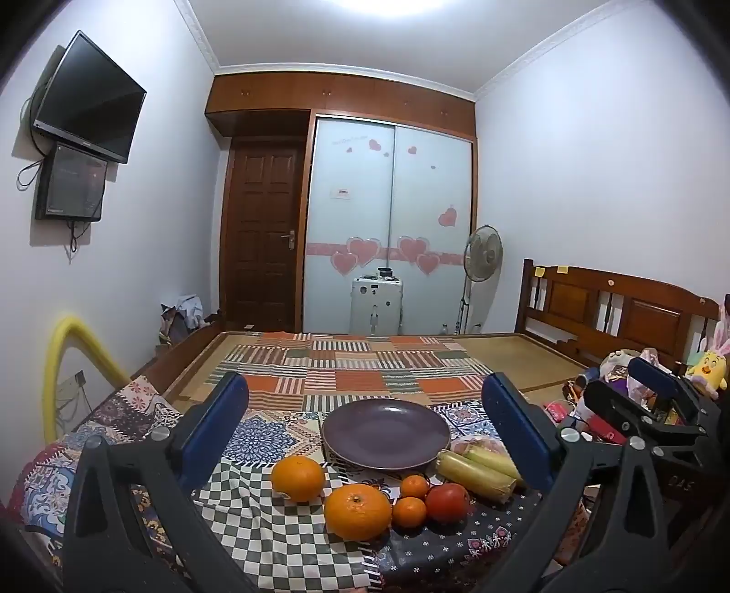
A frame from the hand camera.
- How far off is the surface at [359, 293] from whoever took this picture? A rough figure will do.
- 201 cm
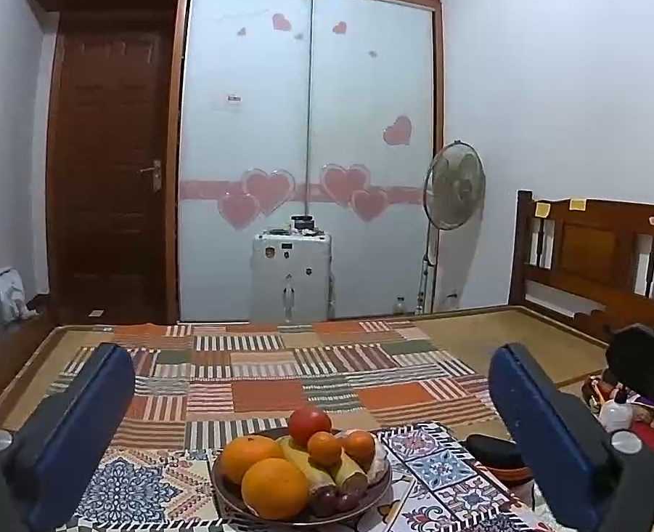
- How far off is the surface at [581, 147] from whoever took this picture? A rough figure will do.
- 151 cm
